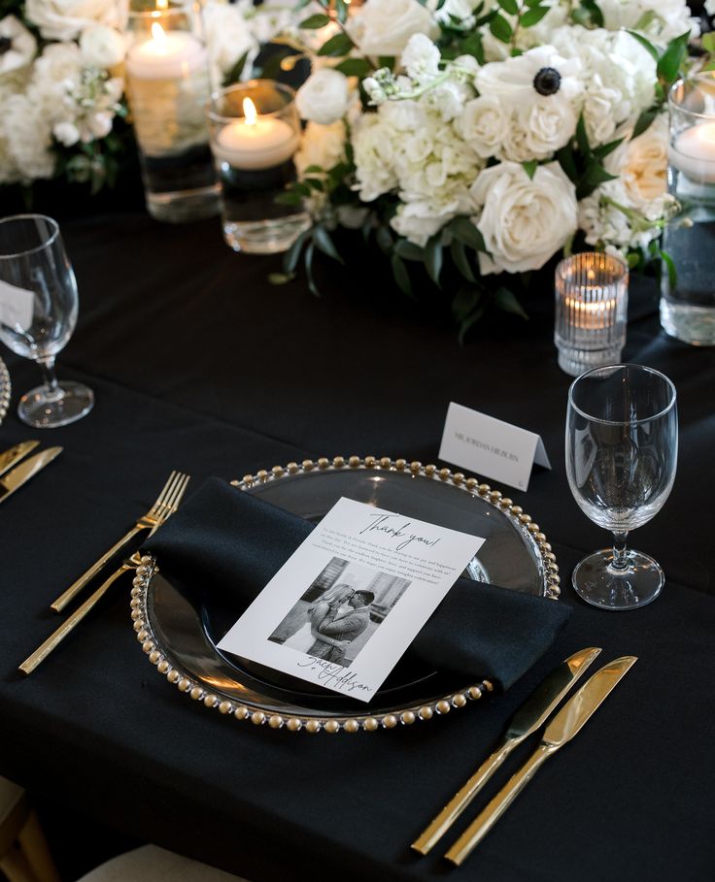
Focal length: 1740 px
How big is the black folded napkin along its longest side? No need to be exact.
=> 0.3 m
What gripper opening do I need for the black folded napkin? No need to be exact.
=> 0.1 m
What's the distance between the black folded napkin at (272,534) and the clear wine glass at (621,473)? No need to be exact.
=> 0.3 m
i wonder if the clear wine glass at (621,473) is wider than 0.15 m
=> nope
What is the real-world size of the clear wine glass at (621,473) at its longest? No need to be exact.
=> 0.2 m
